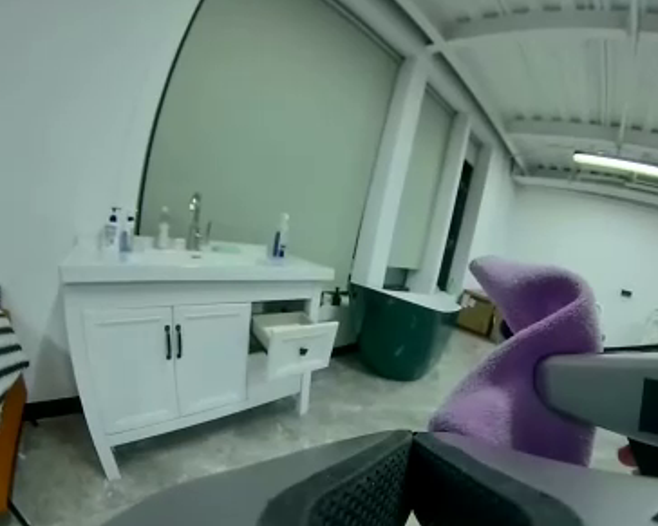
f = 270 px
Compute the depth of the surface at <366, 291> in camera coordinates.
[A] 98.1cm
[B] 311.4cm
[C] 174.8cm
C
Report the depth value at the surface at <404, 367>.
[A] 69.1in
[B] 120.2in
A
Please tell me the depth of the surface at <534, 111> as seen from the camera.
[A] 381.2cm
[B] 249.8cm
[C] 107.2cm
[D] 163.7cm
B
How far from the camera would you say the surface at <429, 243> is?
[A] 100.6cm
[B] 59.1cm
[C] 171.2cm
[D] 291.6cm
D
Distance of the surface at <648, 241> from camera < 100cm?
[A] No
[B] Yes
A
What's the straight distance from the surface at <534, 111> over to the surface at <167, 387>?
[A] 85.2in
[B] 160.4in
B
